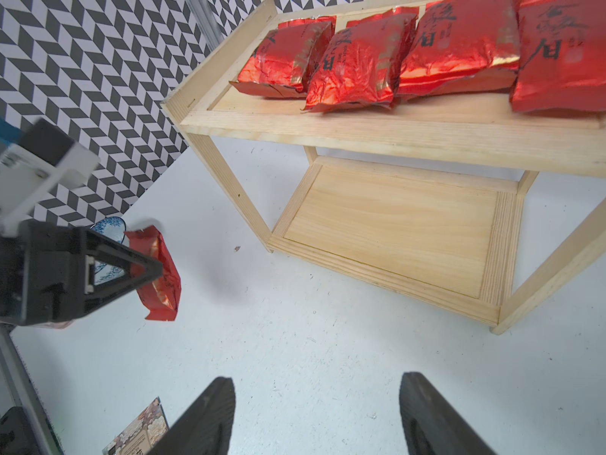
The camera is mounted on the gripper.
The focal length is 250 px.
the spot at pixel (460, 428) distance to camera:
63 mm
farther one between the spot at pixel (111, 63) and the spot at pixel (30, 31):
The spot at pixel (111, 63)
camera range to the spot at pixel (428, 91):
144 mm
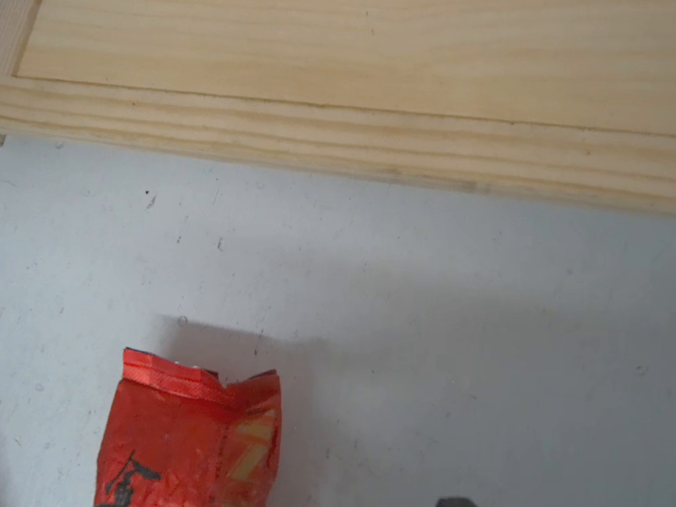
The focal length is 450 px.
the spot at pixel (307, 109) distance to camera:
152 mm
camera range to the spot at pixel (66, 464):
143 mm
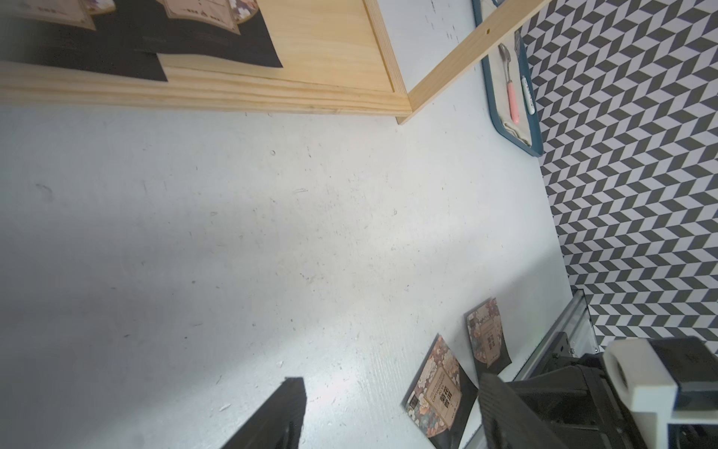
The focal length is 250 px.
the spot at pixel (239, 207) distance to camera:
171 mm
camera range to the spot at pixel (177, 329):
140 mm
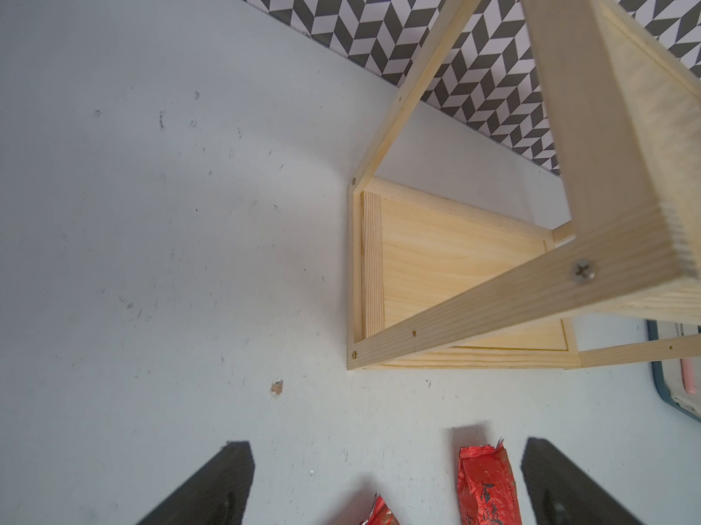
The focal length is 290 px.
the spot at pixel (478, 431) distance to camera:
286 mm
camera range to the spot at pixel (281, 305):
258 mm
